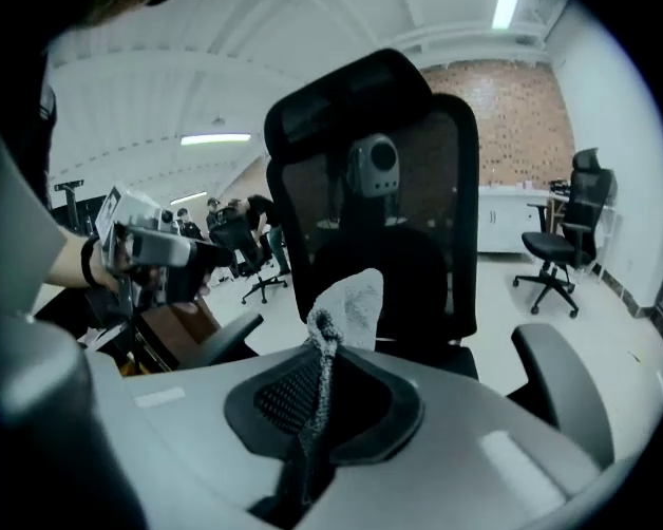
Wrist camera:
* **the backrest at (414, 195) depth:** 0.26 m
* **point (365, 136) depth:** 0.26 m
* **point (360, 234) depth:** 0.34 m
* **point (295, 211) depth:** 0.39 m
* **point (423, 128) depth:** 0.21 m
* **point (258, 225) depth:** 1.84 m
